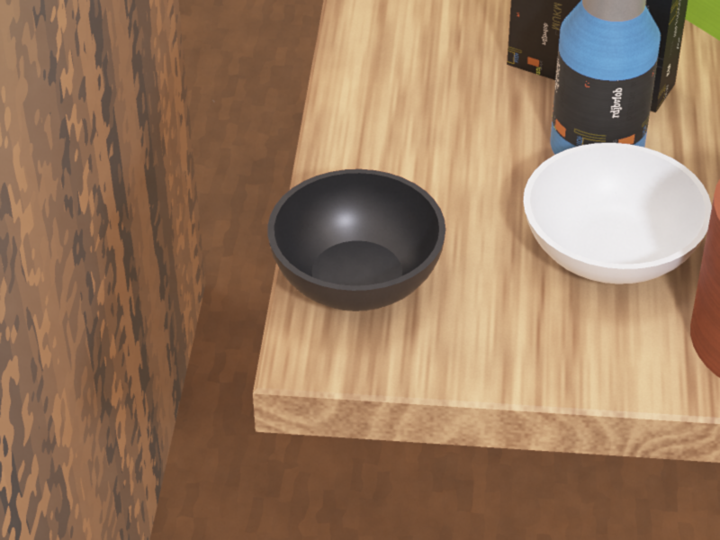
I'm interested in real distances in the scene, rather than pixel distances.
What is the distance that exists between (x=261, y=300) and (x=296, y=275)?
37.78 inches

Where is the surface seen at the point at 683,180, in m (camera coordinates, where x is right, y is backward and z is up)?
(0.155, -0.838, 0.043)

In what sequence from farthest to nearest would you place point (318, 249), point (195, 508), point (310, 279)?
point (195, 508)
point (318, 249)
point (310, 279)

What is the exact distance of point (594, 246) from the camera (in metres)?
0.84

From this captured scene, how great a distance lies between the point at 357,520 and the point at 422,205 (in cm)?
76.4

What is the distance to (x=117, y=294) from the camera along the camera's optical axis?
1332 mm

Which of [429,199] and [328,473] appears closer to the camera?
[429,199]

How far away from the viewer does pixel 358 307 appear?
789mm

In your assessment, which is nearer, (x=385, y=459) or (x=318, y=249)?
(x=318, y=249)

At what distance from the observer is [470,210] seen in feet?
2.83

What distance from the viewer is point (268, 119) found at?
1942 mm

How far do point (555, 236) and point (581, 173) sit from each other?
0.124 feet

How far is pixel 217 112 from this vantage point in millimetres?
1951

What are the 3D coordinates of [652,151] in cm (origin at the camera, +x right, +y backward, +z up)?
(14.2, -84.7, 5.7)

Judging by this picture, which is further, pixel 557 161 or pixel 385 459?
pixel 385 459

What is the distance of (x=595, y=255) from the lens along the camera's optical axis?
0.83 metres

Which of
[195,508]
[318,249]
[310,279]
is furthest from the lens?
[195,508]

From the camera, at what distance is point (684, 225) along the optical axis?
83.3cm

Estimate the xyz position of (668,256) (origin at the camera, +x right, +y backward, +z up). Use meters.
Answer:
(0.146, -0.827, 0.007)

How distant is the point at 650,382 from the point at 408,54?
0.26 metres

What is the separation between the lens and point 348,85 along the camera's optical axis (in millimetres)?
933

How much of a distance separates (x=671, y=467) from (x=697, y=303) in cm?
83.0

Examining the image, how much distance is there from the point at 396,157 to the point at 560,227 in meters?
0.10
